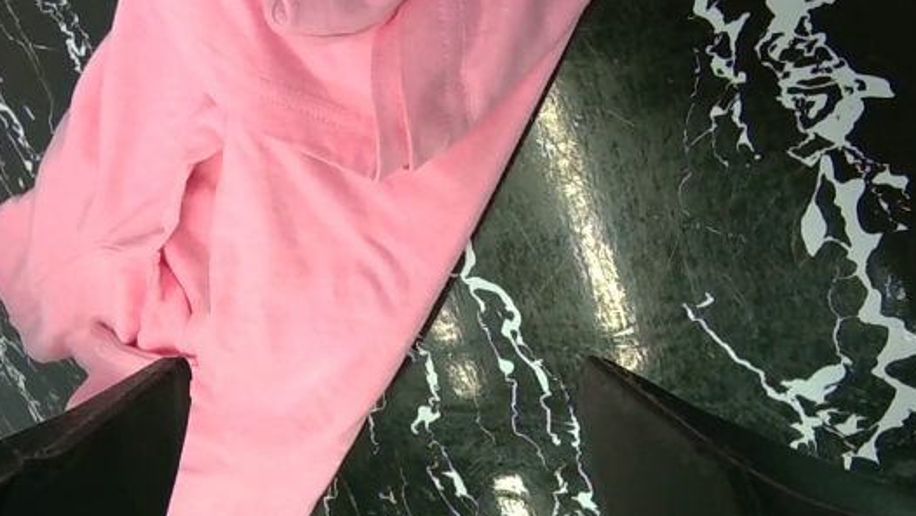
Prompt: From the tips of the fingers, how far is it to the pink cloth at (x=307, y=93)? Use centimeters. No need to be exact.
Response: Distance is 15 cm.

